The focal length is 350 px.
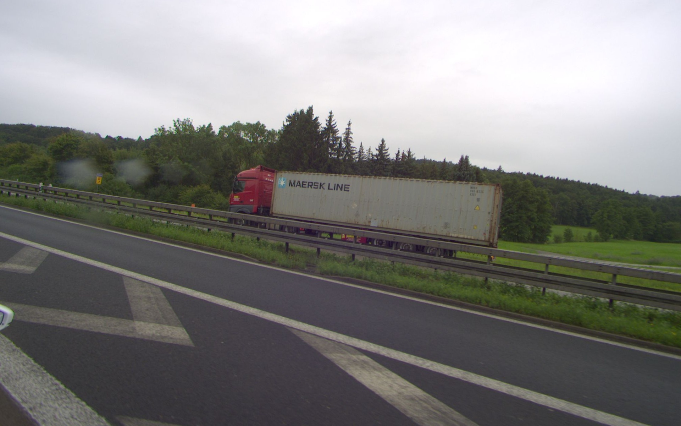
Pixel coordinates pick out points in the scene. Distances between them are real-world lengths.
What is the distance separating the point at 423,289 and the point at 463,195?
808 cm

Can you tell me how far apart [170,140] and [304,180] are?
55421mm

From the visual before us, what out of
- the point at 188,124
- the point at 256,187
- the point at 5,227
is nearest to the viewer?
the point at 5,227

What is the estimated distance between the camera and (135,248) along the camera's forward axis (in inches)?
396

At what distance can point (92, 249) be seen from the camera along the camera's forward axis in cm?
883

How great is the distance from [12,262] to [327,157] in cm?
5236

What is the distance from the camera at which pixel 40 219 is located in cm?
1487

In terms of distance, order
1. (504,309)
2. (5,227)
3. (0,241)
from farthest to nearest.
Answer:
(5,227) > (0,241) > (504,309)

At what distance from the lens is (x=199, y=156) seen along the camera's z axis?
7032cm

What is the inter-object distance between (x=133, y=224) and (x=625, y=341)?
16.4 metres

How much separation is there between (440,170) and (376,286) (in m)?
63.9

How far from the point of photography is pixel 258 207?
823 inches

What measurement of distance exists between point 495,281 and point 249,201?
15.4m

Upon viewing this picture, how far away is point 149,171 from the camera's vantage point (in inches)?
2805

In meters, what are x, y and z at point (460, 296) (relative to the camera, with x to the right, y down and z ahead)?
(2.84, 1.71, 8.41)

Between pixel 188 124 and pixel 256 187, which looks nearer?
pixel 256 187

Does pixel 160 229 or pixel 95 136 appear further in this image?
pixel 95 136

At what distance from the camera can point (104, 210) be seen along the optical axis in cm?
1591

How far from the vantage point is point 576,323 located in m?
7.28

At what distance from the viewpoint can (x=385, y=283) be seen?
9.24 metres

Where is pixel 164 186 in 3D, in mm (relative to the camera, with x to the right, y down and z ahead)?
(-32091, -6239, 63249)

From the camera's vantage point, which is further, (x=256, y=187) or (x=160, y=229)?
(x=256, y=187)

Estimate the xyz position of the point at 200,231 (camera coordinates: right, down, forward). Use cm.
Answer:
(-627, 38, 1550)
